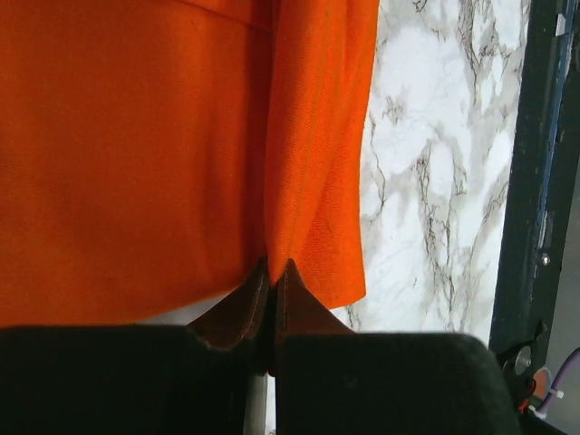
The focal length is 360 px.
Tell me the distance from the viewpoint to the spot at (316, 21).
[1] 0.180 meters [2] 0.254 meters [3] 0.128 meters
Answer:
[3]
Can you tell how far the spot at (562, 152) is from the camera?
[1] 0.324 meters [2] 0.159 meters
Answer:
[1]
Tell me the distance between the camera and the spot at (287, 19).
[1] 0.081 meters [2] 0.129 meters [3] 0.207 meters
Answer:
[2]
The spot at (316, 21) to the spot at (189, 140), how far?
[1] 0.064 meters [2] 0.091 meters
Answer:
[1]
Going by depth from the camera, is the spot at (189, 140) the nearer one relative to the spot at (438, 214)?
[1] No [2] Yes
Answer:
[2]
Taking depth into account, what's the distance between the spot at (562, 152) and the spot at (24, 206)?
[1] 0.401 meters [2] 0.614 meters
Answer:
[1]
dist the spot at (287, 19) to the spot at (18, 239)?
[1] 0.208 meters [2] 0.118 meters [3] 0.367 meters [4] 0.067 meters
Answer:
[2]
